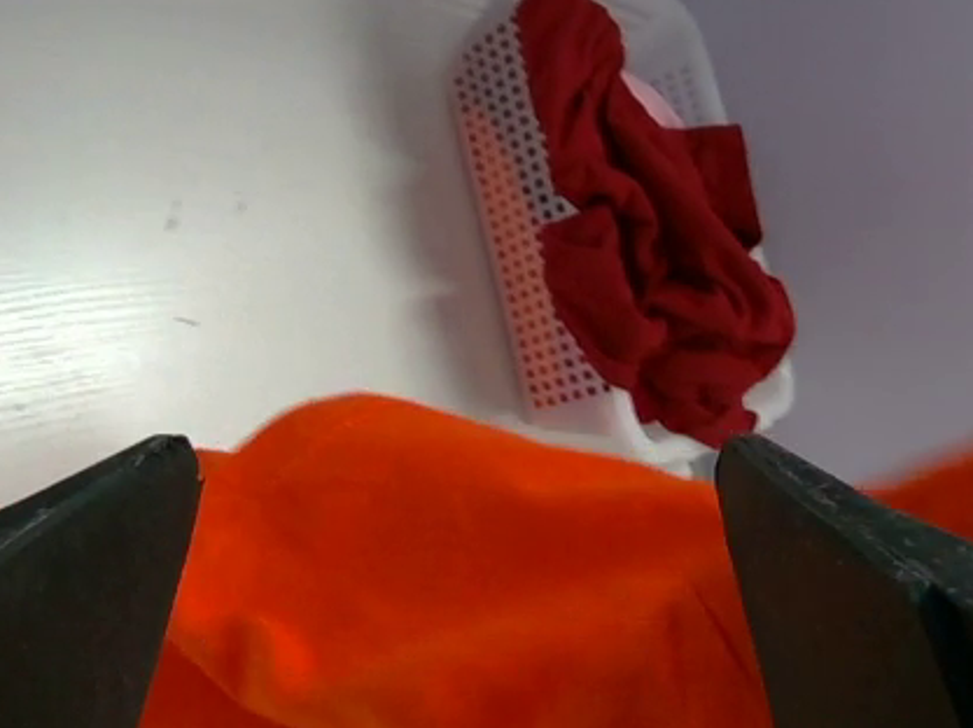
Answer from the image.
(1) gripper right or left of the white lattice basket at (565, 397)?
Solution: Left.
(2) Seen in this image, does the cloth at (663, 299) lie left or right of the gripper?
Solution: Right.
